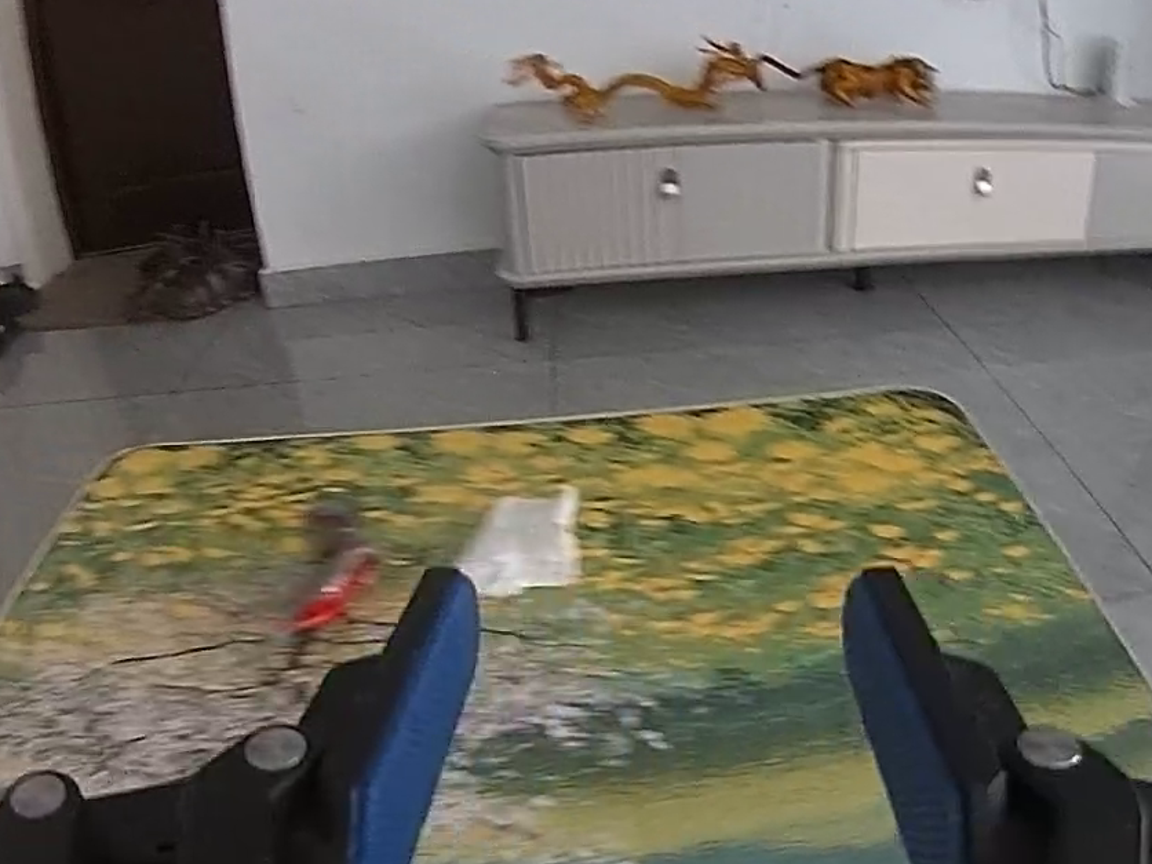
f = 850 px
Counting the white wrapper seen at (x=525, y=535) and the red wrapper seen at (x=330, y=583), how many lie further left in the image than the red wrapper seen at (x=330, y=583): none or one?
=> None.
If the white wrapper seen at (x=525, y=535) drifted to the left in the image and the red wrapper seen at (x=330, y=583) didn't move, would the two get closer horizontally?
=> Yes.
